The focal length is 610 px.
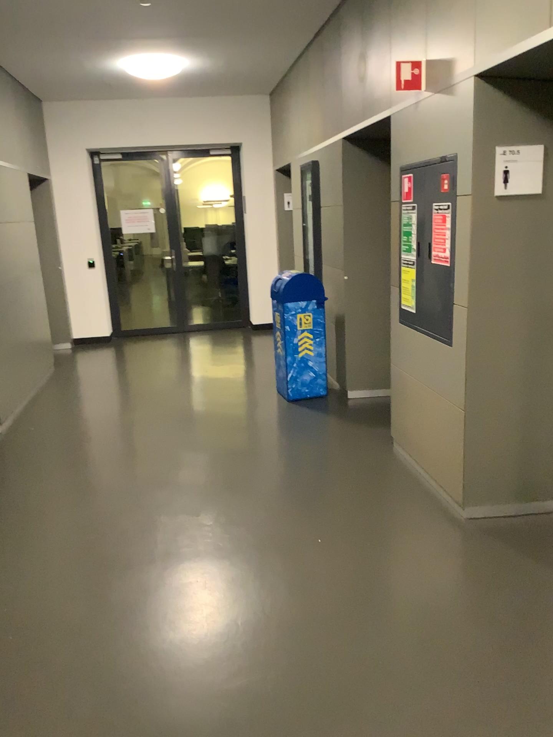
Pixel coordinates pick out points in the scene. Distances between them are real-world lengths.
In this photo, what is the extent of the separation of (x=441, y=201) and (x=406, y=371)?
1.09 meters

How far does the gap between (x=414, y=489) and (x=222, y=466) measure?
1.21 m

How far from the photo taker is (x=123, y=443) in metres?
4.36

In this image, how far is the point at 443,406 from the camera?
3193mm

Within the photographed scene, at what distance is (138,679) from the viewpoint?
6.97 feet

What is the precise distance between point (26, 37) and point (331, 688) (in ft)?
15.8

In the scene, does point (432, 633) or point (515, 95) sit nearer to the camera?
point (432, 633)

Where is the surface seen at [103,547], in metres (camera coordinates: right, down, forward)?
(-0.84, 0.91, 2.99)

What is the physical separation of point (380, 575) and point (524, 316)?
4.44 feet

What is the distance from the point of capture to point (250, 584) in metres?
2.63

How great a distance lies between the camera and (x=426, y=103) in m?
3.11

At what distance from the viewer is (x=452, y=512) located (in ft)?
10.3

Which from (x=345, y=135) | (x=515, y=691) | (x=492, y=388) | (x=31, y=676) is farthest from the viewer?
(x=345, y=135)

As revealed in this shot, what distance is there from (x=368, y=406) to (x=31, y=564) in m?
2.89

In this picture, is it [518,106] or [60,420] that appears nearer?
[518,106]

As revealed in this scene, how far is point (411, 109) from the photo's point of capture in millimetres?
3295

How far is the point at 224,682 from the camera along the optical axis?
2092 millimetres

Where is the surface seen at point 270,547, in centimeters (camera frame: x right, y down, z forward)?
(-2, 89, 292)

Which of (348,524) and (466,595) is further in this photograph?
(348,524)

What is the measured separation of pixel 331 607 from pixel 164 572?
30.8 inches

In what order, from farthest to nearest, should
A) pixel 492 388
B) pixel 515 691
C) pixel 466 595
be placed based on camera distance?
pixel 492 388, pixel 466 595, pixel 515 691

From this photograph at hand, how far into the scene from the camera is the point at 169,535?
307cm

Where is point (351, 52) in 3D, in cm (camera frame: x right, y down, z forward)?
(54, -217, 430)
